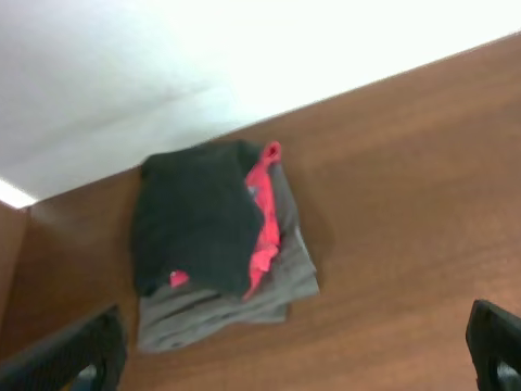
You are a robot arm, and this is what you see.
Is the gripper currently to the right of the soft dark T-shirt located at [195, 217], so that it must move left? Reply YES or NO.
YES
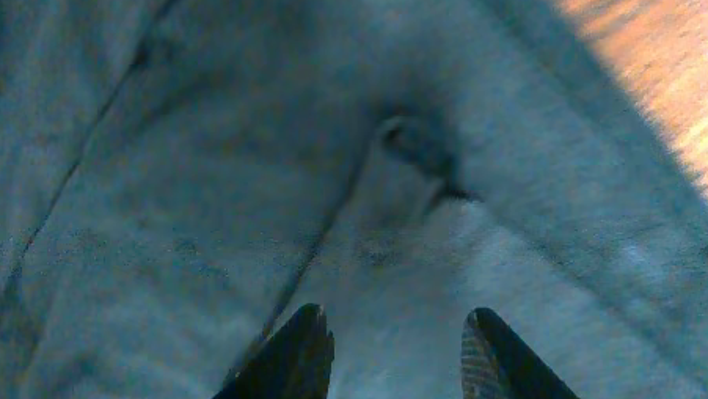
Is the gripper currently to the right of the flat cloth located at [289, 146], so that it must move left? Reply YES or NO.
YES
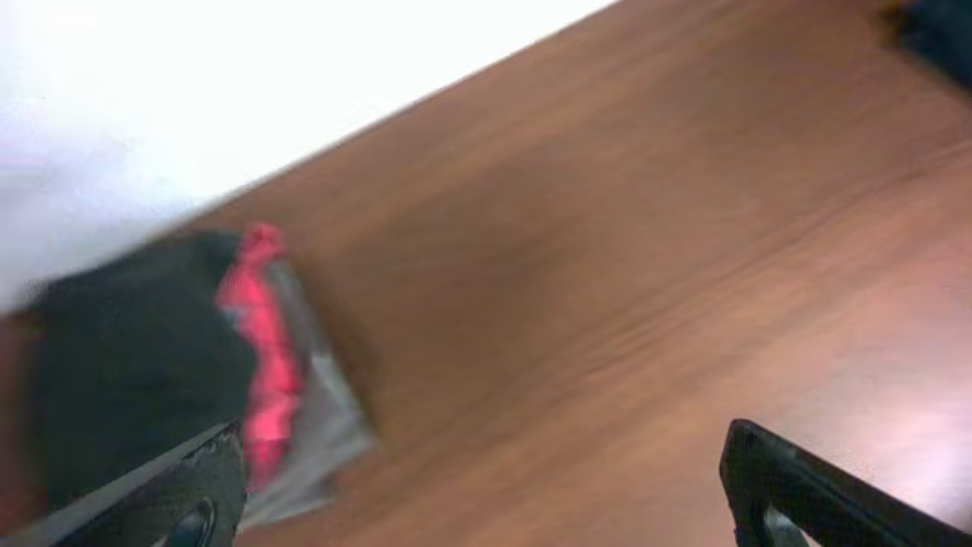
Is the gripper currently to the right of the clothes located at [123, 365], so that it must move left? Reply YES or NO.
YES
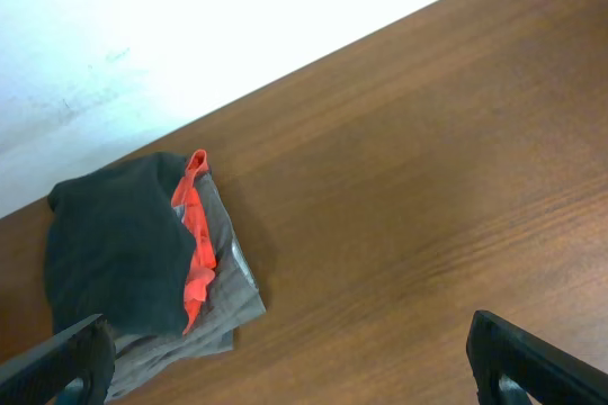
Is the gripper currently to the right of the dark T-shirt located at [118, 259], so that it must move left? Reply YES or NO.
YES
